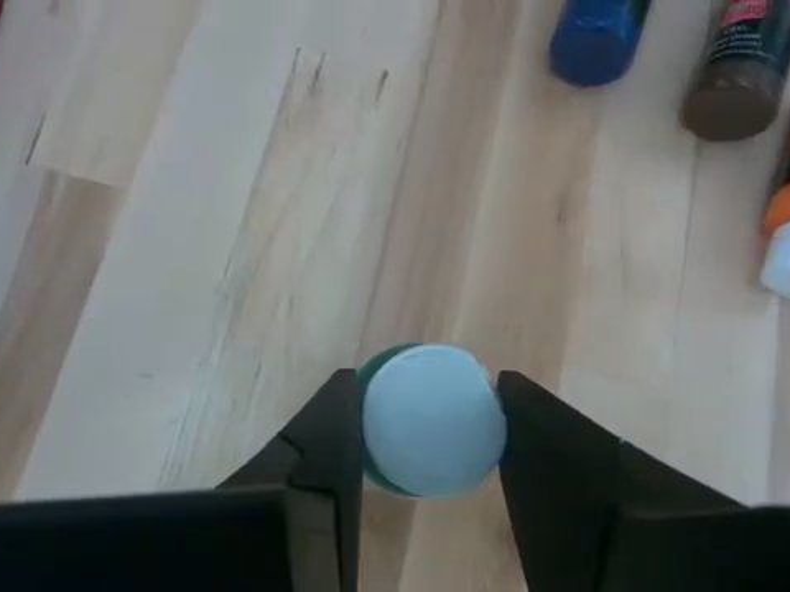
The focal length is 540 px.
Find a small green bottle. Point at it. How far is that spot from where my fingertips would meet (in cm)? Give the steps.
Where the fingertips would meet: pixel (449, 394), depth ≈ 11.0 cm
Small green bottle: pixel (430, 421), depth ≈ 9.4 cm
Ahead = object depth − fingertip depth = 9.4 − 11.0 = -1.6 cm
Right of the fingertips ≈ -0.5 cm
Down from the fingertips ≈ 0.2 cm
Total distance = √(ahead² + right² + down²) = √((-1.6)² + (-0.5)² + 0.2²) = 1.7 cm
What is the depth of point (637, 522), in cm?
5.5
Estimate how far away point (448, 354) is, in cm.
9.8
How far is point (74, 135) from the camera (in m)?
0.20
